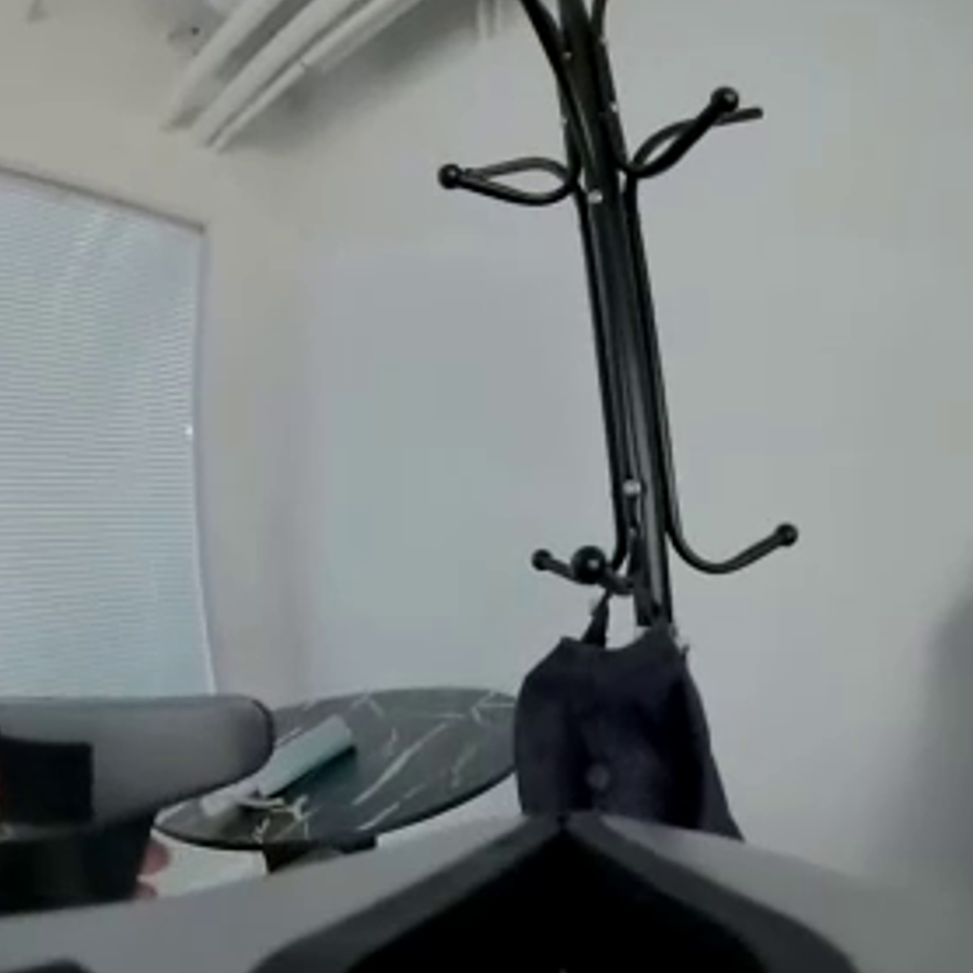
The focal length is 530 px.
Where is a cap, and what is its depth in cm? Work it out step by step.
Position in the image: (614, 726)
Edge pixels: (516, 731), (708, 731)
Span in the image = 708 − 516 = 192 px
True span ≈ 11.9 cm
Distance = focal length × true span ÷ span in the image = 530 × 11.9 ÷ 192 = 32.8 cm
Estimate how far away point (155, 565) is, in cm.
144.7
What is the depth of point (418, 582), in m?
1.42
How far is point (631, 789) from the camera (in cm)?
31.5
